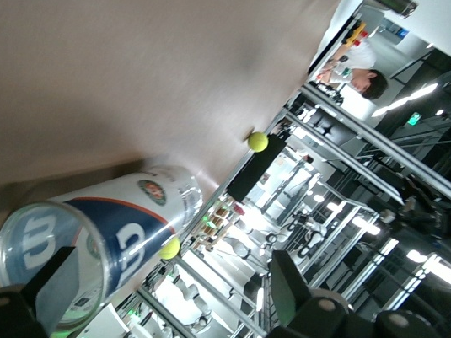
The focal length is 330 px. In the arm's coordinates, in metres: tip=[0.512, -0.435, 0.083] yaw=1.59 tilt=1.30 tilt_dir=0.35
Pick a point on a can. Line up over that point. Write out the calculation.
Can: at (104, 229)
Going straight down, the gripper lands at: (48, 154)
Offset right in the picture ~ -0.011 m (measured parallel to the ground, though from here the point appears right of the landing spot)
Offset up in the picture ~ -0.017 m
Picture right, in the arm's axes = (cos(yaw), sin(yaw)) = (cos(1.59), sin(1.59)) = (-0.019, 1.000)
Picture up, in the arm's axes = (-sin(yaw), cos(yaw)) = (-1.000, -0.019)
Move = offset right * picture right + offset up * picture up = -0.011 * (-0.019, 1.000) + (-0.017) * (-1.000, -0.019) = (0.017, -0.011) m
New position = tip + move = (0.512, -0.435) + (0.017, -0.011) = (0.529, -0.446) m
Length of the move = sqrt(0.017**2 + (-0.011)**2) = 0.02025 m
Already lined up (within 0.02 m)? 0.02025 >= 0.02, so no
